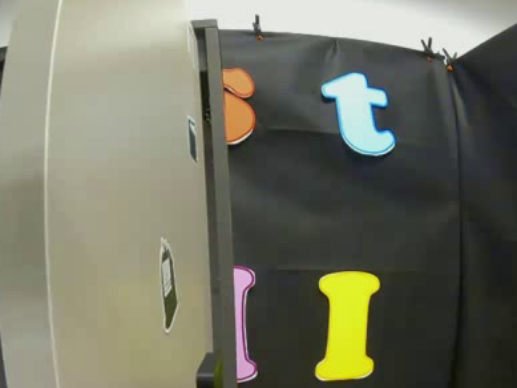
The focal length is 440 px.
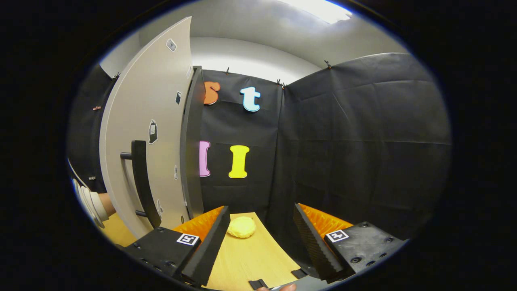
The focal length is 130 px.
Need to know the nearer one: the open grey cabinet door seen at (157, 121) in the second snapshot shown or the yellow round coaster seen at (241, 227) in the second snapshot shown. the open grey cabinet door
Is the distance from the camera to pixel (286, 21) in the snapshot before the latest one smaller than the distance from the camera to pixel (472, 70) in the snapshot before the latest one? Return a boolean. false
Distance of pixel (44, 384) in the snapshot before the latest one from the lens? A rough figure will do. 0.04 m
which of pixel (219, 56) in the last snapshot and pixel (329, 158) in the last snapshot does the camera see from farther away pixel (219, 56) in the last snapshot
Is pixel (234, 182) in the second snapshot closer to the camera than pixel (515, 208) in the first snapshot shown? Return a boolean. false
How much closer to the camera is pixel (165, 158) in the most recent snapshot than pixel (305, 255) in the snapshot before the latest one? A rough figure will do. 0.18 m
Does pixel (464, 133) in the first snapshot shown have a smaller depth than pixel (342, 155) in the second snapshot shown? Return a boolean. false
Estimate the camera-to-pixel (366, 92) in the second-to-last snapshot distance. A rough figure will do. 0.29 m
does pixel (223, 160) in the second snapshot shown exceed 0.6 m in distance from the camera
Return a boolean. false
